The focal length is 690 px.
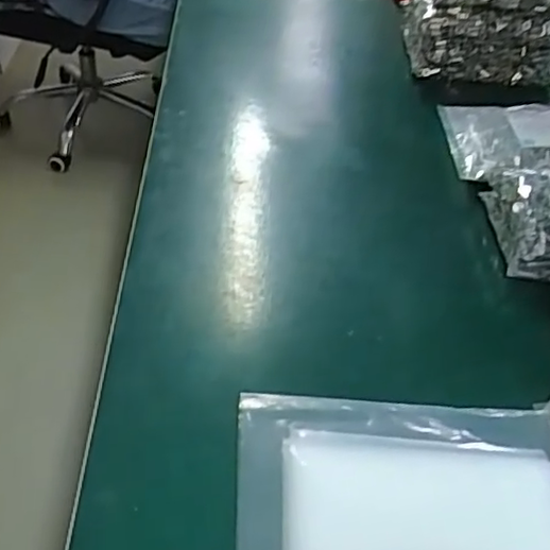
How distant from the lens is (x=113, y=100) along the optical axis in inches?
86.46

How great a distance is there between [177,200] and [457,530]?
450 millimetres

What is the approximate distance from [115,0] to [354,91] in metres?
0.985

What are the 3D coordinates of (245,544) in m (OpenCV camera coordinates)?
(-0.019, 0.178, 0.460)

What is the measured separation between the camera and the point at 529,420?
1.859 feet

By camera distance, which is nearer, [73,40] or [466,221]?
[466,221]

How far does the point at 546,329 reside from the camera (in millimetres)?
702

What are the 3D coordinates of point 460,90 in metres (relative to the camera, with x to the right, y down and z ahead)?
(0.270, -0.268, 1.010)

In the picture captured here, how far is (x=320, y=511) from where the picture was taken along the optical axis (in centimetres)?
48.5

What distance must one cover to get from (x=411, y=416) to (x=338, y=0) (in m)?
0.923

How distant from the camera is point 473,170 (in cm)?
81.1

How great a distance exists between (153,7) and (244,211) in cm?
117.9

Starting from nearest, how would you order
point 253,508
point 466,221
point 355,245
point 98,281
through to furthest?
point 253,508, point 355,245, point 466,221, point 98,281

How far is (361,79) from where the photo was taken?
3.417ft

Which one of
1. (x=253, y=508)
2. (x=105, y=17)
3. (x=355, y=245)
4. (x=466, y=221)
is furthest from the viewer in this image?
(x=105, y=17)

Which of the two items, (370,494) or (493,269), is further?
(493,269)

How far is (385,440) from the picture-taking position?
53.2cm

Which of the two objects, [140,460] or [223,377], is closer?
[140,460]

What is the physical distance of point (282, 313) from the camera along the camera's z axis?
24.98 inches

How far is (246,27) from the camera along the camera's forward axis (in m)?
1.091

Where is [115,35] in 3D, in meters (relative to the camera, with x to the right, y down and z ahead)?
(-0.415, -0.622, 1.780)

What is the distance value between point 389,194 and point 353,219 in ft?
0.259

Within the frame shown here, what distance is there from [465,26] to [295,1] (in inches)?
14.96
